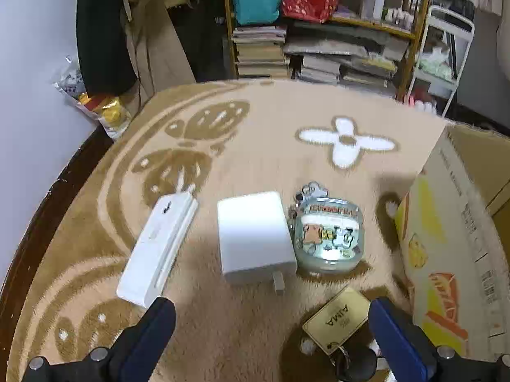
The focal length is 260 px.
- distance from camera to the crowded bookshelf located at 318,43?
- 772 mm
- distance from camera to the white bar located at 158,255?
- 193 mm
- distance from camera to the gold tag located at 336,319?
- 172 mm
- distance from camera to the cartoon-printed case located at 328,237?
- 182 mm
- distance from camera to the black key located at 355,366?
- 146 mm
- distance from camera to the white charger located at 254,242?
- 181 mm
